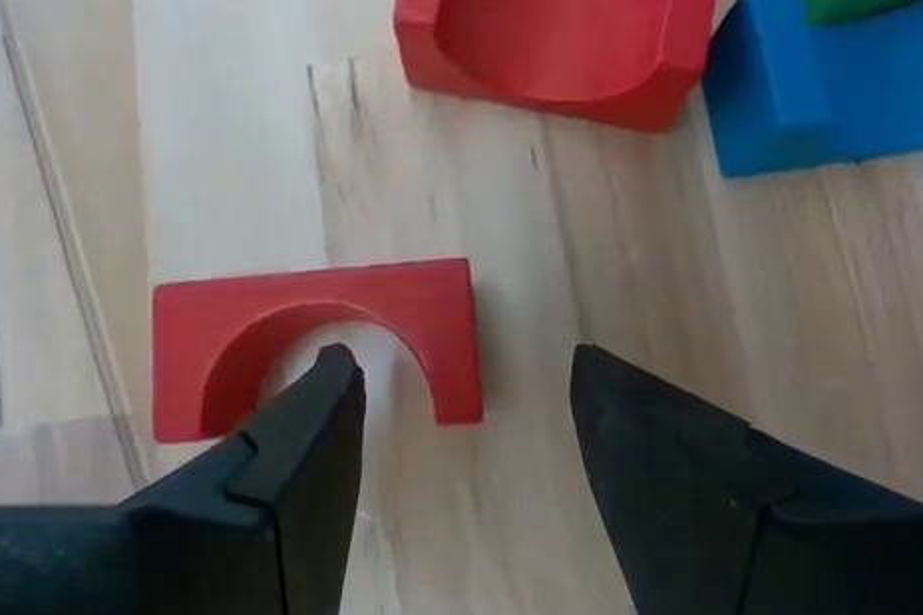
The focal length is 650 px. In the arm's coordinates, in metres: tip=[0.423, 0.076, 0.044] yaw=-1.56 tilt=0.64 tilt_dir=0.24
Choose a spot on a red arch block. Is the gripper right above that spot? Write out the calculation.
Red arch block: at (575, 50)
Spot straight below the gripper: (469, 384)
Offset right in the picture ≈ 0.025 m
Offset up in the picture ≈ 0.072 m
Picture right, in the arm's axes = (cos(yaw), sin(yaw)) = (cos(-1.56), sin(-1.56)) = (0.011, -1.000)
Picture up, in the arm's axes = (-sin(yaw), cos(yaw)) = (1.000, 0.011)
Move = offset right · picture right + offset up · picture up = 0.025 · (0.011, -1.000) + 0.072 · (1.000, 0.011) = (0.072, -0.024) m
Target = tip + move = (0.423, 0.076) + (0.072, -0.024) = (0.495, 0.052) m
Length of the move = √(0.072² + (-0.024)²) = 0.076 m
Lined up (within 0.02 m)? 0.076 ≥ 0.02, so no
